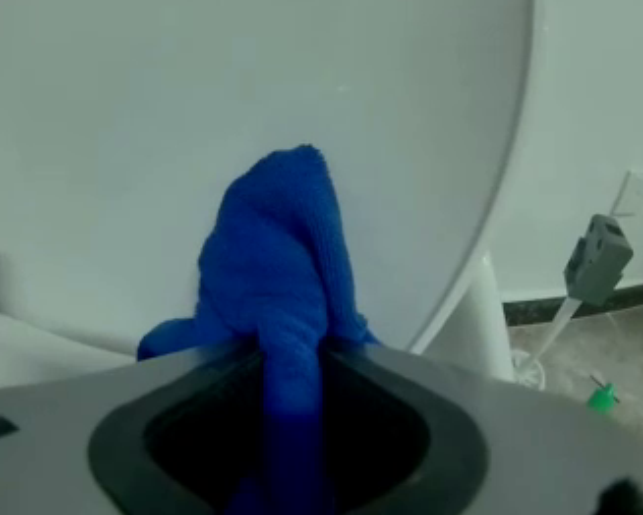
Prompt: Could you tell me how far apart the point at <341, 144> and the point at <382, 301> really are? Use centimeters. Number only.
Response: 6.9

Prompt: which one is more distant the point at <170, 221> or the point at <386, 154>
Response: point at <170, 221>

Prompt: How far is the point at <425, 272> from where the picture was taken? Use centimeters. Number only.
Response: 12.1

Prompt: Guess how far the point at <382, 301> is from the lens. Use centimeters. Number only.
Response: 13.0

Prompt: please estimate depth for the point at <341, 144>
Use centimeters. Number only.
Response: 11.4

